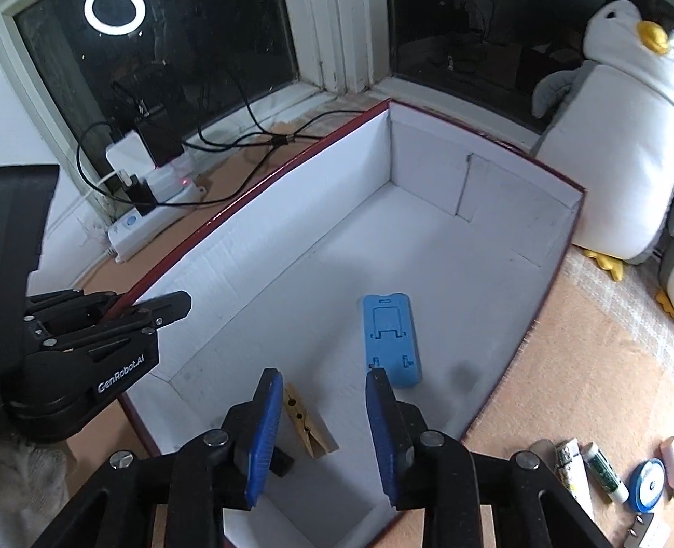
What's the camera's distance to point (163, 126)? Approximately 295 millimeters
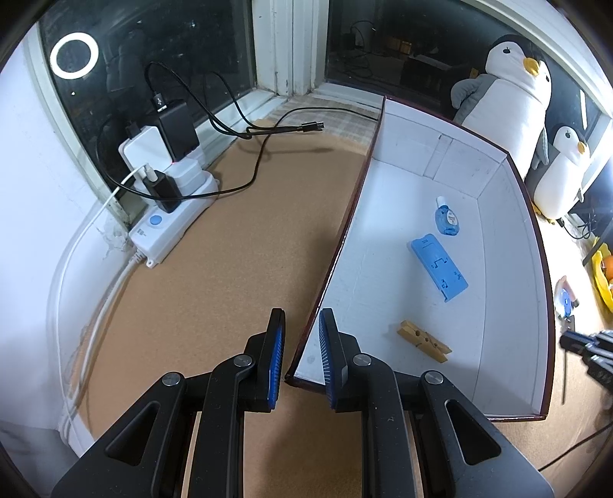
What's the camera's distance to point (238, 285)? Approximately 221 millimeters
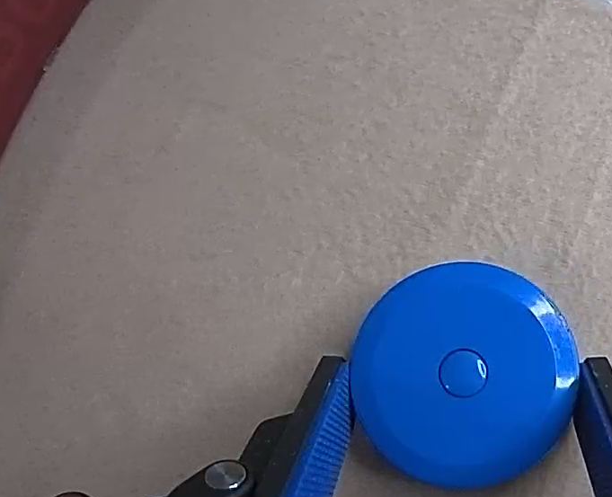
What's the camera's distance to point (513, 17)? Approximately 158 millimeters
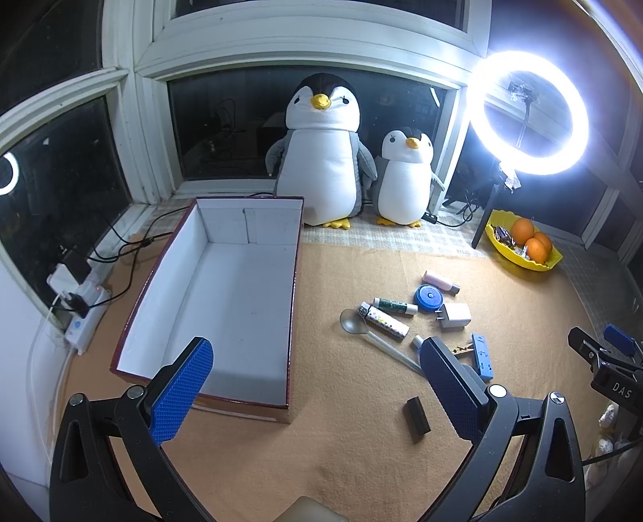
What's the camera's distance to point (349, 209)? Approximately 491 millimeters
